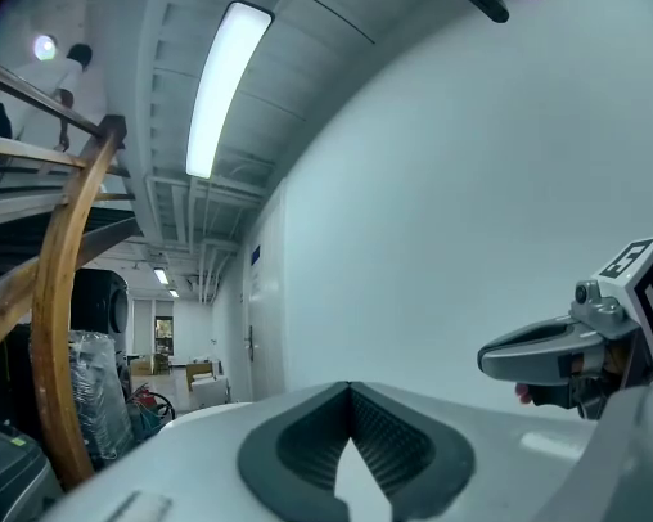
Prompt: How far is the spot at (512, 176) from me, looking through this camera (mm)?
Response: Depth: 291 millimetres.

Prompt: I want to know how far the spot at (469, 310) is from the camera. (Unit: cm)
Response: Close to 33.2 centimetres.

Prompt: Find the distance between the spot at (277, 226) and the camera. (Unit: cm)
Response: Depth: 134.4 centimetres.

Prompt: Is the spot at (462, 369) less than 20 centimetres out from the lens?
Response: no

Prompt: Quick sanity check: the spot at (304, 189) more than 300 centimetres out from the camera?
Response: no

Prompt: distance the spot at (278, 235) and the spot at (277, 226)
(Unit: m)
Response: About 0.102 metres, straight-line.

